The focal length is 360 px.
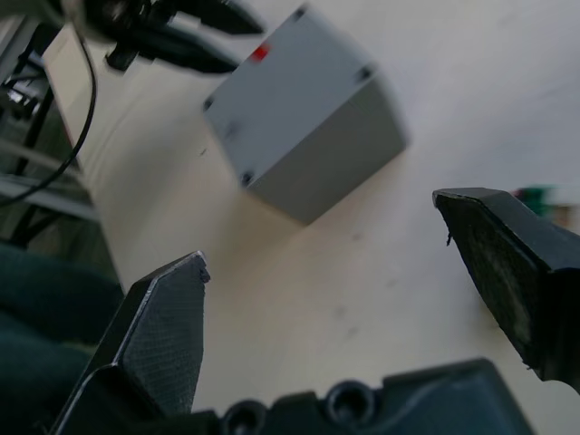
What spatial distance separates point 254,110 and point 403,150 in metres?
0.087

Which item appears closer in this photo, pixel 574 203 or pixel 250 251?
pixel 574 203

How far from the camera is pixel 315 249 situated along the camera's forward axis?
209 mm

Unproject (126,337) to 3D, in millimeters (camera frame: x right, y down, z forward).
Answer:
(-30, 23, 65)

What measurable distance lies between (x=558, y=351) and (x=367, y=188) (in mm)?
147

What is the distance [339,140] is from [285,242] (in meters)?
0.077

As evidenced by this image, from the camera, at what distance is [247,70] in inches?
7.59

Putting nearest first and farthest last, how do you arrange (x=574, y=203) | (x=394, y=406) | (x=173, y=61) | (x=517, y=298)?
(x=394, y=406), (x=517, y=298), (x=574, y=203), (x=173, y=61)

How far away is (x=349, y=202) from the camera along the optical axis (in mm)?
209

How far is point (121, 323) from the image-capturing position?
0.069 m

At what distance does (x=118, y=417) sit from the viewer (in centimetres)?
6.1

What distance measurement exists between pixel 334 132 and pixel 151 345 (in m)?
0.128

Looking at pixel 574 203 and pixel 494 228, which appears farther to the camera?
pixel 574 203

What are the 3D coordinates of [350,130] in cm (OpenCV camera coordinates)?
(2.9, -4.1, 17.2)

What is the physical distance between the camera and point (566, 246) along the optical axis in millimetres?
62

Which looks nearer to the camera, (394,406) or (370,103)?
(394,406)

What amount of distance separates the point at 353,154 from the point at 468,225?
0.107m

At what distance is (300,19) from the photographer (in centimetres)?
18.8

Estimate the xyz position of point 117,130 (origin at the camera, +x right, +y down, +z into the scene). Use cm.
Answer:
(-18.5, -8.9, 37.5)

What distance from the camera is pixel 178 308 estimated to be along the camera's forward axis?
8.4 centimetres

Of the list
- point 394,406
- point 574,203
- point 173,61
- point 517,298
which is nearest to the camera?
point 394,406

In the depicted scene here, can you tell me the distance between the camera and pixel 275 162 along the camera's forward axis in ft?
0.544

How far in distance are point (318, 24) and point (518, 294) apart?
0.534 feet
